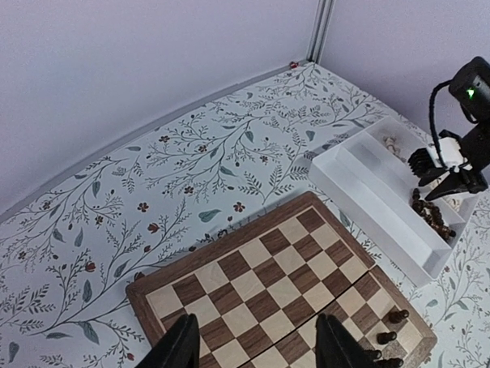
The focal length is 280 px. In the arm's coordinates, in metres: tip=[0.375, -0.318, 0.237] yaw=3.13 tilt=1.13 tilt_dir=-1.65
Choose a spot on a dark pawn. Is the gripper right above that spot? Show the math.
Dark pawn: at (397, 317)
Spot straight below the gripper: (234, 358)
Error right in the picture ≈ 0.194 m
Error up in the picture ≈ 0.034 m
Picture right, in the arm's axes = (cos(yaw), sin(yaw)) = (cos(3.13), sin(3.13)) = (-1.000, 0.012)
Picture up, in the arm's axes = (-sin(yaw), cos(yaw)) = (-0.012, -1.000)
Move = error right × picture right + error up × picture up = 0.194 × (-1.000, 0.012) + 0.034 × (-0.012, -1.000) = (-0.194, -0.032) m
Goal = tip + move = (0.375, -0.318) + (-0.194, -0.032) = (0.181, -0.350) m
Length of the move = √((-0.194)² + (-0.032)²) = 0.197 m
Lined up (within 0.02 m)? 0.197 ≥ 0.02, so no
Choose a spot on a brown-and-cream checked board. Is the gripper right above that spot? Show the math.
Brown-and-cream checked board: at (256, 288)
Spot straight below the gripper: (234, 358)
Error right in the picture ≈ 0.023 m
Error up in the picture ≈ 0.082 m
Picture right, in the arm's axes = (cos(yaw), sin(yaw)) = (cos(3.13), sin(3.13)) = (-1.000, 0.012)
Picture up, in the arm's axes = (-sin(yaw), cos(yaw)) = (-0.012, -1.000)
Move = error right × picture right + error up × picture up = 0.023 × (-1.000, 0.012) + 0.082 × (-0.012, -1.000) = (-0.024, -0.082) m
Goal = tip + move = (0.375, -0.318) + (-0.024, -0.082) = (0.351, -0.400) m
Length of the move = √((-0.024)² + (-0.082)²) = 0.085 m
Lined up (within 0.02 m)? 0.085 ≥ 0.02, so no
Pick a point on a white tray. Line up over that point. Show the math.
White tray: at (369, 183)
Spot straight below the gripper: (234, 358)
Error right in the picture ≈ 0.219 m
Error up in the picture ≈ 0.265 m
Picture right, in the arm's axes = (cos(yaw), sin(yaw)) = (cos(3.13), sin(3.13)) = (-1.000, 0.012)
Picture up, in the arm's axes = (-sin(yaw), cos(yaw)) = (-0.012, -1.000)
Move = error right × picture right + error up × picture up = 0.219 × (-1.000, 0.012) + 0.265 × (-0.012, -1.000) = (-0.222, -0.262) m
Goal = tip + move = (0.375, -0.318) + (-0.222, -0.262) = (0.153, -0.580) m
Length of the move = √((-0.222)² + (-0.262)²) = 0.343 m
Lined up before the move (within 0.02 m)? 0.343 ≥ 0.02, so no
